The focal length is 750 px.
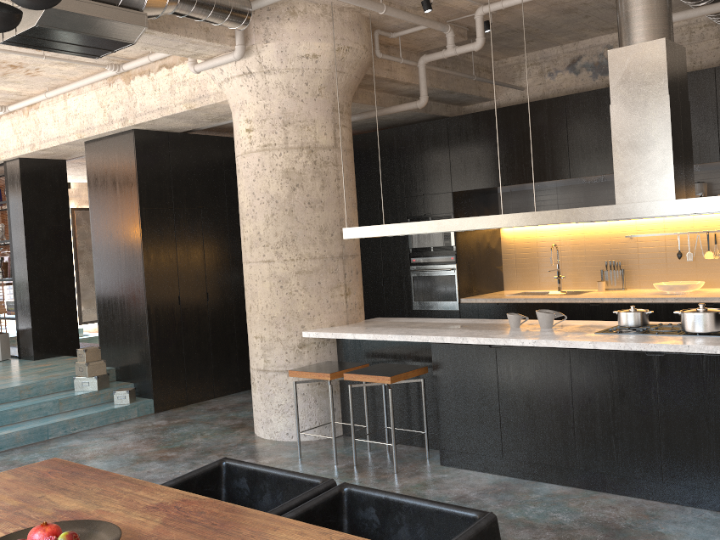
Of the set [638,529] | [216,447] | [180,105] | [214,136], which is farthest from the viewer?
[214,136]

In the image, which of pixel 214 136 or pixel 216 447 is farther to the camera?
pixel 214 136

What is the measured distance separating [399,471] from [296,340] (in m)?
1.58

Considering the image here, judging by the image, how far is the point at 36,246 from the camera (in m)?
9.76

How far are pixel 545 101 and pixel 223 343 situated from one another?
4494 mm

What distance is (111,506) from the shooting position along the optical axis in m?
2.80

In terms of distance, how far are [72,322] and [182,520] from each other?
814 cm

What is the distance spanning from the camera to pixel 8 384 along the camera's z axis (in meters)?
7.91

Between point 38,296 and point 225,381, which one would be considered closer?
point 225,381

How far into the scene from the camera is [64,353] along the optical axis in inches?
394

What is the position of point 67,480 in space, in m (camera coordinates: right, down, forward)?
(-1.20, 0.87, 3.17)

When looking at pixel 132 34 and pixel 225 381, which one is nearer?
pixel 132 34

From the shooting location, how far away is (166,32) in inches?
223

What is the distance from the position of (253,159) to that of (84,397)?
3271 mm

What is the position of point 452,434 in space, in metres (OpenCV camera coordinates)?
(0.67, 1.17, 5.39)

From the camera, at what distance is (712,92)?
661cm

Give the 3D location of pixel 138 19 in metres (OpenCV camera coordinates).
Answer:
(-1.40, -1.58, 4.79)

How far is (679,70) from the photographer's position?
4671 millimetres

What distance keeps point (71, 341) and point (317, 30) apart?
19.5 feet

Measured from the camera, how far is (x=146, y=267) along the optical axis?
8.07 metres

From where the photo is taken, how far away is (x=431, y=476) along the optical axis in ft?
17.2

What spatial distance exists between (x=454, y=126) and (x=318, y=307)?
3.10 m

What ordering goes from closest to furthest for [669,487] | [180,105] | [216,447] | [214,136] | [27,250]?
1. [669,487]
2. [216,447]
3. [180,105]
4. [214,136]
5. [27,250]
